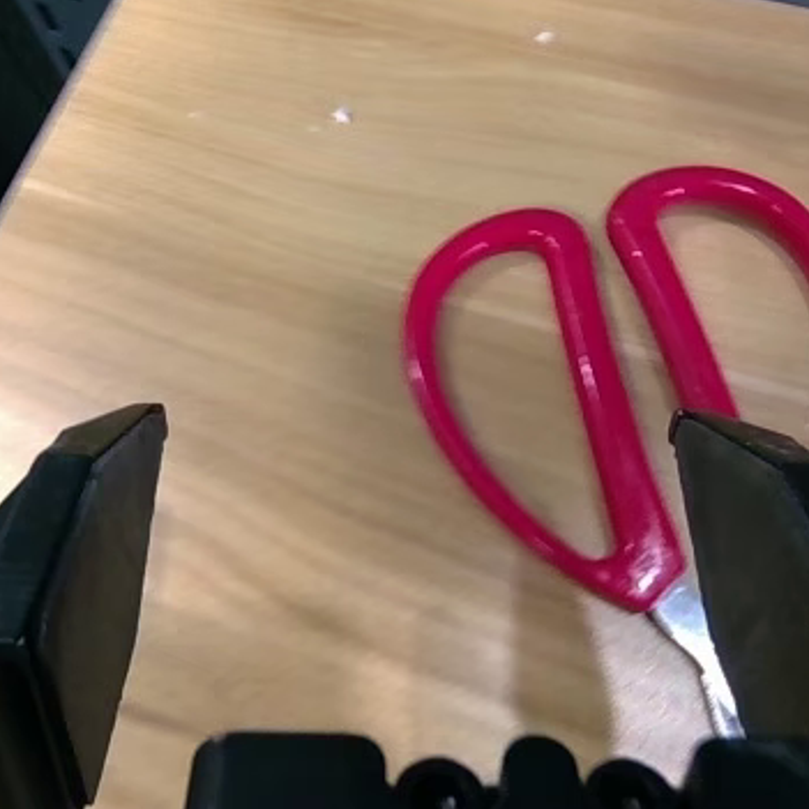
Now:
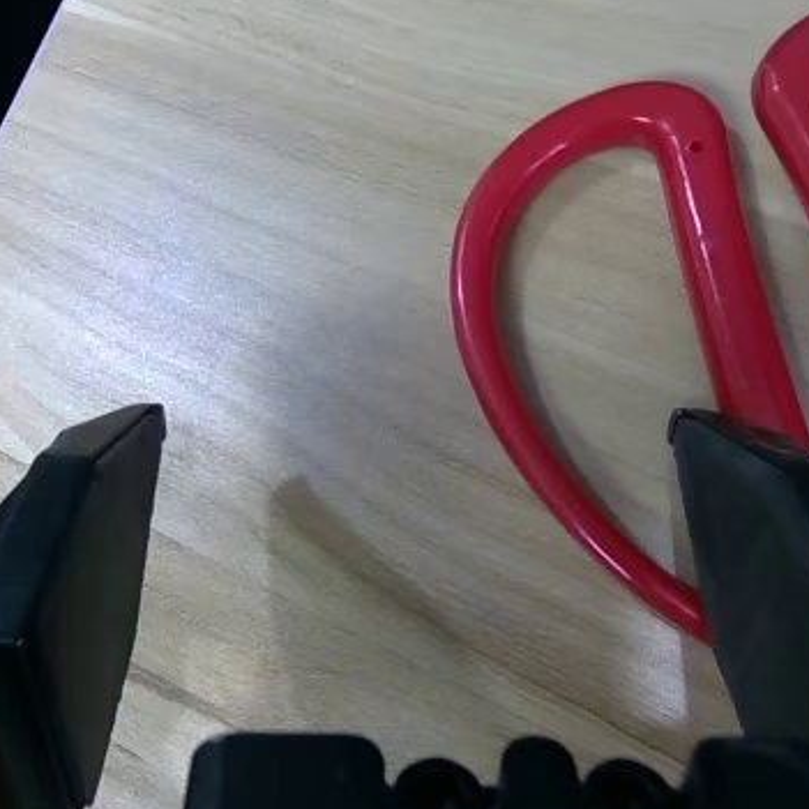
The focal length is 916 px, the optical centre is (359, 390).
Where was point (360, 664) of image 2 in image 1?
[295, 672]
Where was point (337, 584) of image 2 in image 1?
[273, 613]
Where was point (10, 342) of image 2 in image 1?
out of view
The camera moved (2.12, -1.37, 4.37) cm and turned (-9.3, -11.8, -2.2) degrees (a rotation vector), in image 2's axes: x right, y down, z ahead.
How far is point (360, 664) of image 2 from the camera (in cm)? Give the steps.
Same point in image 1: (295, 672)
Lens distortion: small
Corrected for the turn = (295, 672) rotated by (9.3, 11.8, 2.2) degrees = (476, 517)
Disparity in y = 517 - 664 = -147 px
Pixels from centre = 517 - 390 = 127 px
Depth = (focal length · move down - pixels from centre · move ahead) / disparity = (916 · (-1.37) - 127 · 4.37) / (-147) = (-1254.92 - 554.99) / (-147) = -1809.91 / (-147) = 12.3 cm
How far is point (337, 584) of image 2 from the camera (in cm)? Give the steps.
Same point in image 1: (273, 613)
Lens distortion: small
Corrected for the turn = (273, 613) rotated by (9.3, 11.8, 2.2) degrees = (457, 460)
Disparity in y = 460 - 584 = -124 px
Pixels from centre = 460 - 390 = 70 px
Depth = (focal length · move down - pixels from centre · move ahead) / disparity = (916 · (-1.37) - 70 · 4.37) / (-124) = (-1254.92 - 305.9) / (-124) = -1560.82 / (-124) = 12.6 cm
